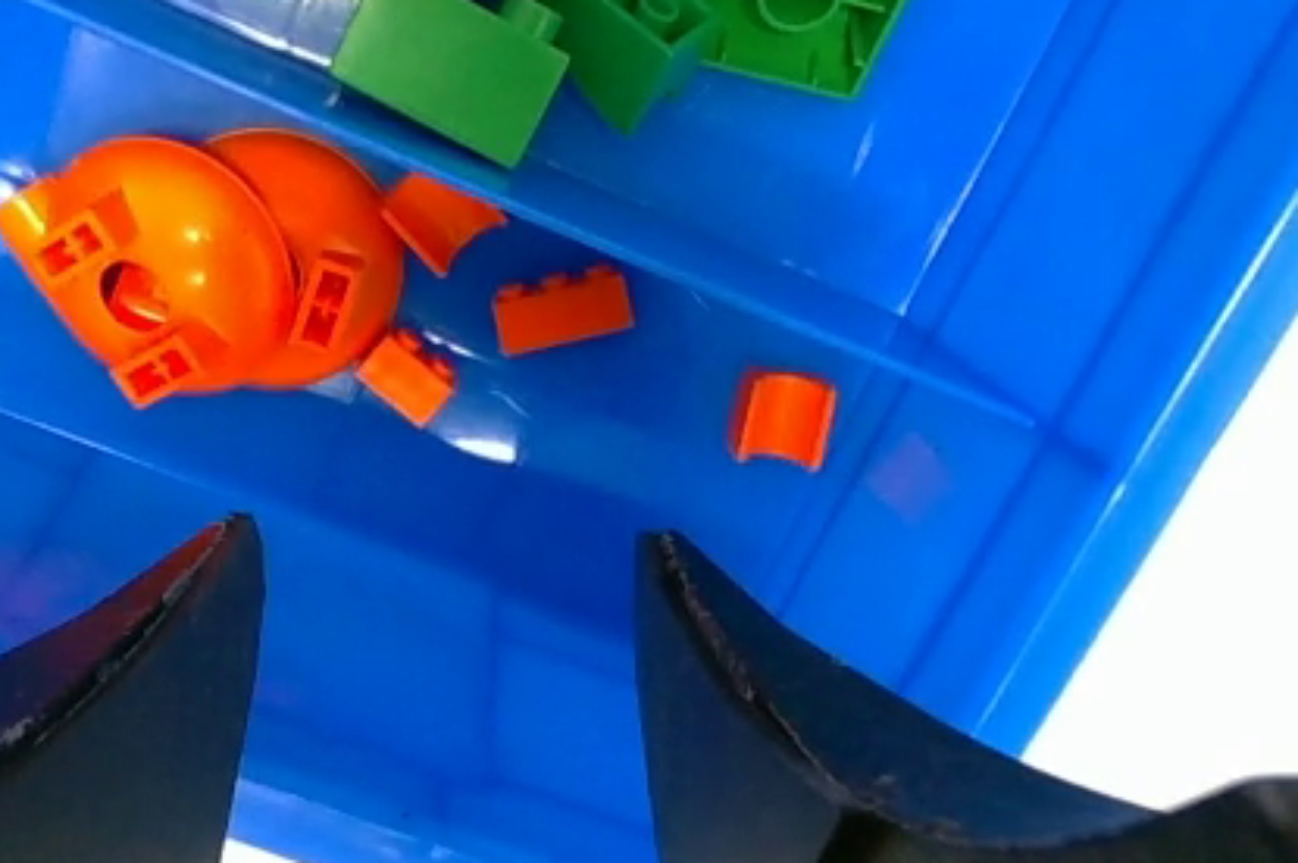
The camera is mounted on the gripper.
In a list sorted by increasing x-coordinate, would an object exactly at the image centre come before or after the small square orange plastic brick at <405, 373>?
After.
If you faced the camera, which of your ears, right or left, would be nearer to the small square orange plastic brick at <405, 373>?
Right.
